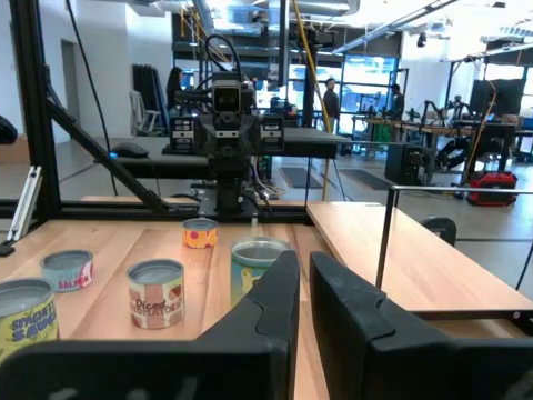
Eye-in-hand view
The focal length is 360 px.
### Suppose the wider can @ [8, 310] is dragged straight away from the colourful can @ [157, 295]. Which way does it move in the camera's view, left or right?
left

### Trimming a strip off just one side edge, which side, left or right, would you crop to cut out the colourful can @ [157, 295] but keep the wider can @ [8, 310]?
right

